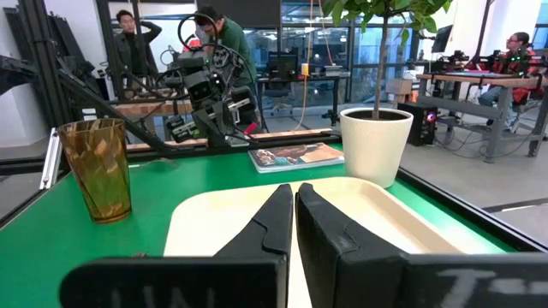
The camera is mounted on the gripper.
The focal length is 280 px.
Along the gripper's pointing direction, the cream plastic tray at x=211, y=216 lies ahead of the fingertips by 28.6 centimetres.
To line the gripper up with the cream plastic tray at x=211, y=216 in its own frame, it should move 10.7 centimetres to the left and 19.8 centimetres down.
